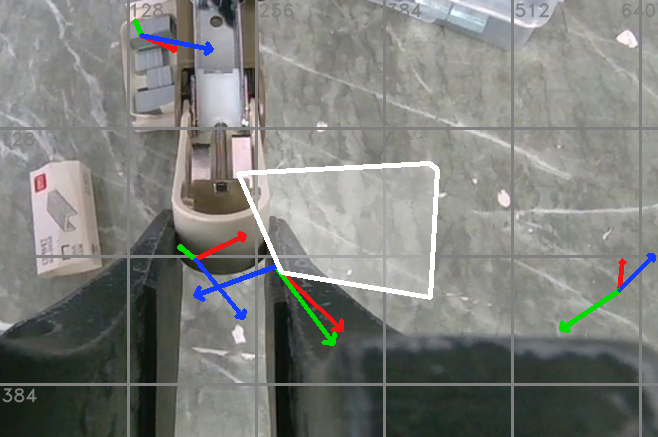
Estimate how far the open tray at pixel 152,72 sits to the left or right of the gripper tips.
Estimate: 0.051 m left.
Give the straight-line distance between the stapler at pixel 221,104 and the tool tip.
Close to 0.036 m.
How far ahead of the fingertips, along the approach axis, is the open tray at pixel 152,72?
Around 0.152 m forward.
